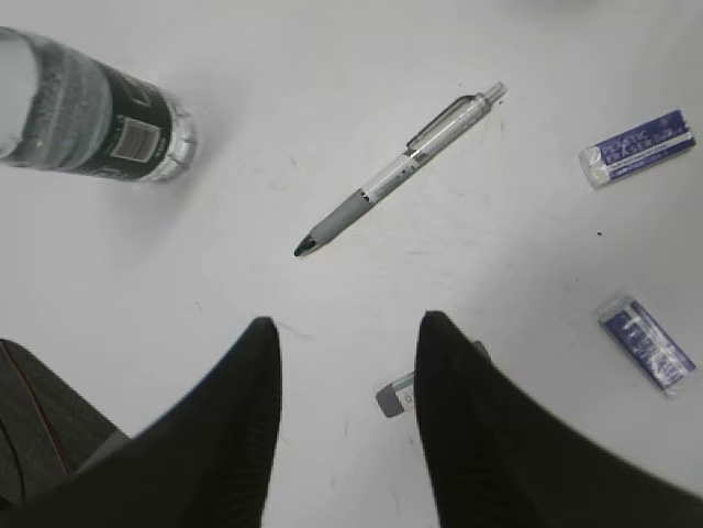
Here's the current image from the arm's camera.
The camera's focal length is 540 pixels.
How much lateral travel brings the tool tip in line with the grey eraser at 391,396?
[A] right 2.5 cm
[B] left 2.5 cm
[A] right 2.5 cm
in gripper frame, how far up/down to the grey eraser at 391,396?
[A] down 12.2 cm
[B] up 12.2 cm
[A] down 12.2 cm
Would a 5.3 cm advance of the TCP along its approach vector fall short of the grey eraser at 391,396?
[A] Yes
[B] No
[A] Yes
